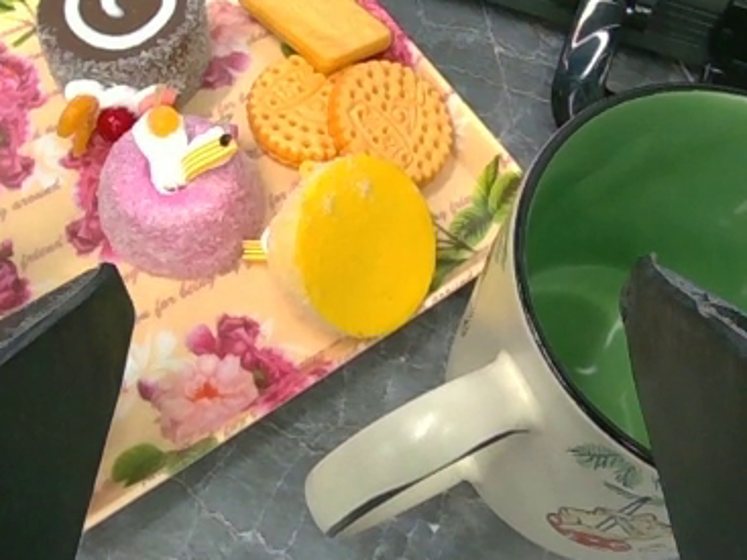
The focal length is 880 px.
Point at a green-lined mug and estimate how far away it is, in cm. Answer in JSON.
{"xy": [691, 174], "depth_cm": 24.6}
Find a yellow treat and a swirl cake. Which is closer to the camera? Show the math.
Yellow treat: at (296, 1), depth ≈ 34.2 cm
Swirl cake: at (121, 19), depth ≈ 30.3 cm
Compare the depths: 30.3 < 34.2
Closer: swirl cake
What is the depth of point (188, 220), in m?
0.277
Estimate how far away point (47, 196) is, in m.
0.305
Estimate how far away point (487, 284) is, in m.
0.218
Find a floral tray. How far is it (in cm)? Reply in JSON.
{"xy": [224, 361], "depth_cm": 28.3}
